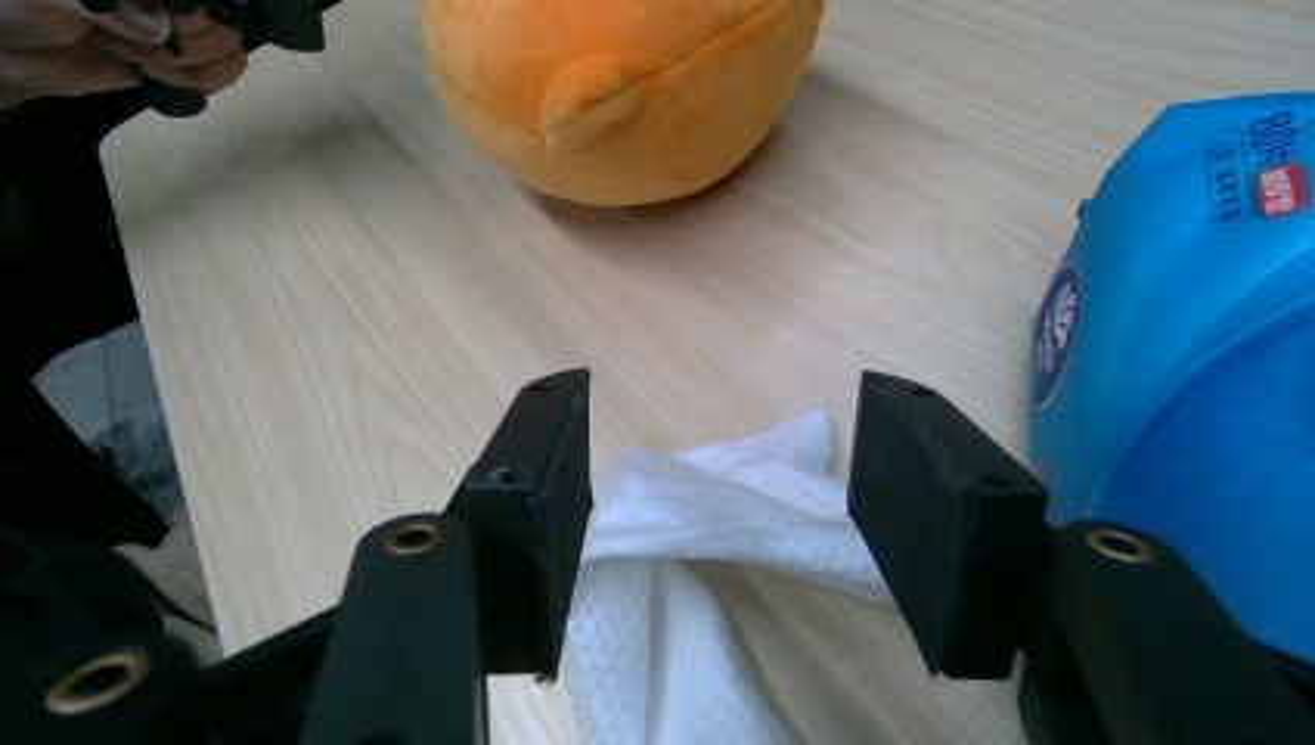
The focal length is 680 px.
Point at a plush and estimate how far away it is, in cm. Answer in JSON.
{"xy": [621, 94], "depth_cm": 19.4}
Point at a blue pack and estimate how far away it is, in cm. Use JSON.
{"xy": [1192, 405], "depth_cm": 9.9}
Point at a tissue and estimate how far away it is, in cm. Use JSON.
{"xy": [699, 519], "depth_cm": 14.0}
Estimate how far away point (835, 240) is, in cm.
22.6
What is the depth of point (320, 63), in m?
0.430
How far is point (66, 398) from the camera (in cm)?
143.0
